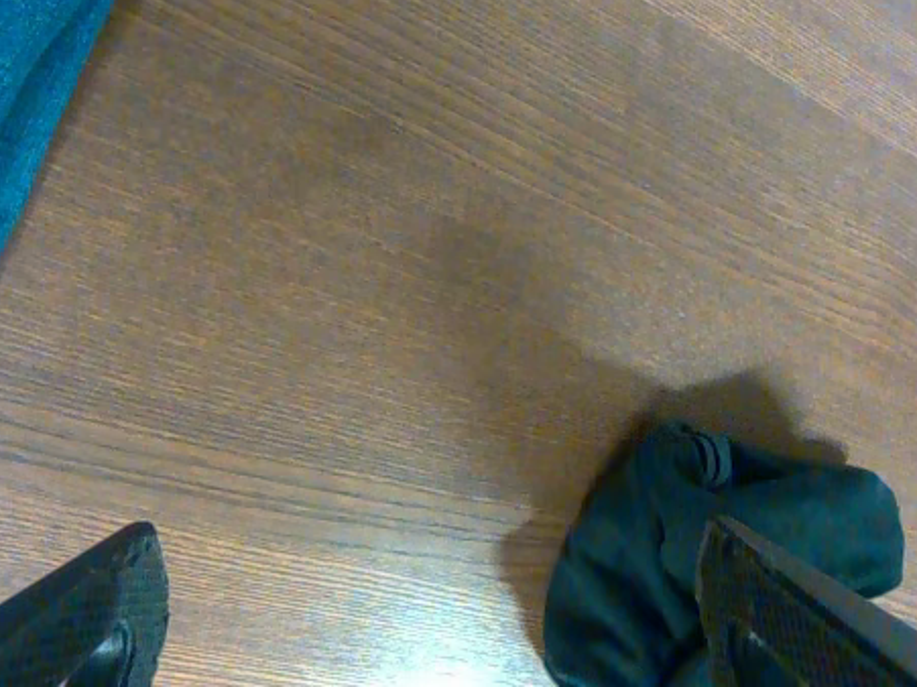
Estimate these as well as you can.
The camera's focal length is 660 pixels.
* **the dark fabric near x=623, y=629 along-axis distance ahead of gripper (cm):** 12
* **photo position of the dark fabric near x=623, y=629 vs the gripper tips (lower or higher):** lower
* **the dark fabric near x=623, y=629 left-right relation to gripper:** right
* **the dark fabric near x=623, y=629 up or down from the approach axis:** down
